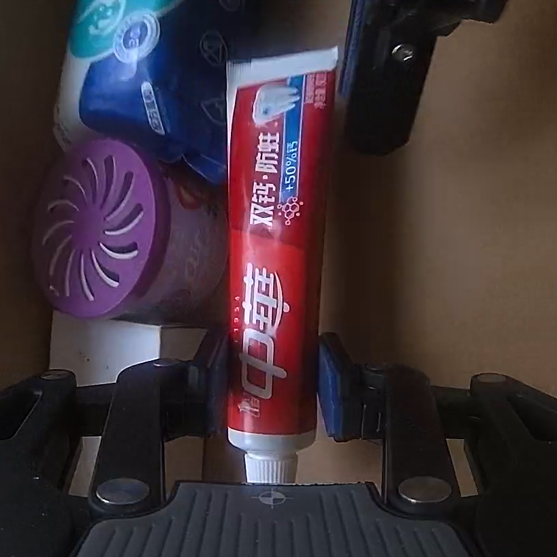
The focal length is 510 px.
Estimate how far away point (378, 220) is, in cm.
17.8
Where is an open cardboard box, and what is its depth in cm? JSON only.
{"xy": [478, 252], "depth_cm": 16.1}
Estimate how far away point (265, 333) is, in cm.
13.0
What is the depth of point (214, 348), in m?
0.126
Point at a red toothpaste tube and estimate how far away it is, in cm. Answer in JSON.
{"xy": [274, 212], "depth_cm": 13.1}
